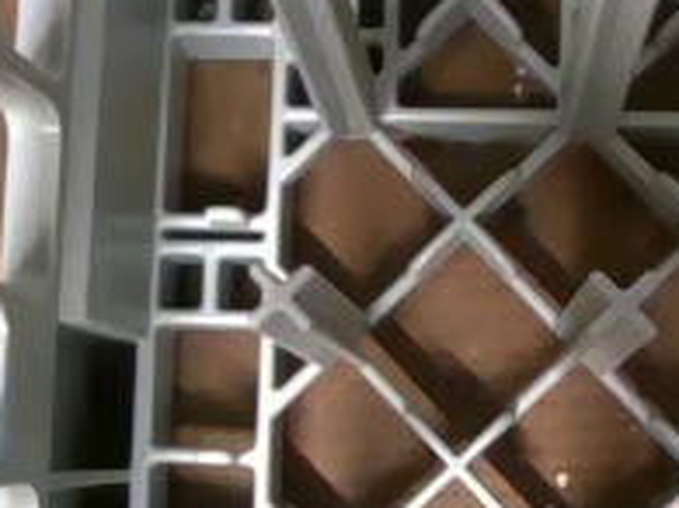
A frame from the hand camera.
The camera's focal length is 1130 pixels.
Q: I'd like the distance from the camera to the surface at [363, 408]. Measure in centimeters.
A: 26.6 centimeters or so.
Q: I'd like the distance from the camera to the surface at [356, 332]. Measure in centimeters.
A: 23.4 centimeters or so.
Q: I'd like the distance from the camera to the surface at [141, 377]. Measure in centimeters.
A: 25.9 centimeters or so.
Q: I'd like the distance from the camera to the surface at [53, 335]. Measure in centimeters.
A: 21.8 centimeters or so.
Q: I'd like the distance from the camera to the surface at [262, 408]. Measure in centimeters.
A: 25.5 centimeters or so.
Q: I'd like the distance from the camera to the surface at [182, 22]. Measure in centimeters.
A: 27.3 centimeters or so.
